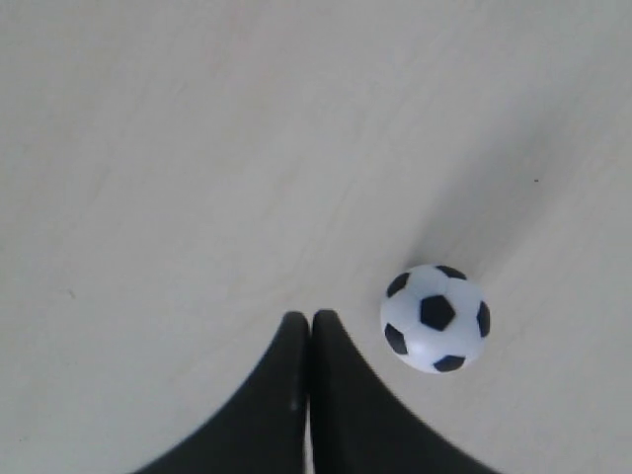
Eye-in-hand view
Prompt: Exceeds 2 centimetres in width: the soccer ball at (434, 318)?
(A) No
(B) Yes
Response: (B)

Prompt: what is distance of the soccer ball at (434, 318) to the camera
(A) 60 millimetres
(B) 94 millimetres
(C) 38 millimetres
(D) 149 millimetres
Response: (D)

